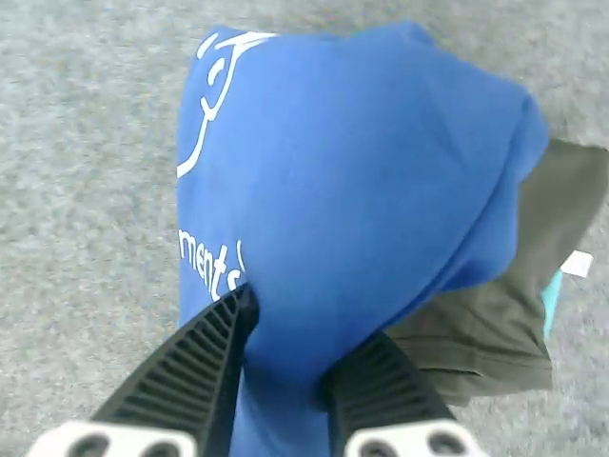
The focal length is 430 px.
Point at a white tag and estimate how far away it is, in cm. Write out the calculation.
Pixel: (576, 266)
Opposite edges: (573, 274), (581, 251)
Size in pixels = √((581 - 573)² + (274 - 251)²) = 24 px
True size ≈ 1.5 cm
Distance from the camera = focal length · true size / size in pixels = 430 · 1.5 / 24 = 26.9 cm
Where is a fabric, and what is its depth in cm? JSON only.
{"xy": [477, 338], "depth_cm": 26.4}
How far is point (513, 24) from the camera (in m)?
0.304
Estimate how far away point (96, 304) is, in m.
0.283
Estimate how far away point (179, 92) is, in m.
0.287
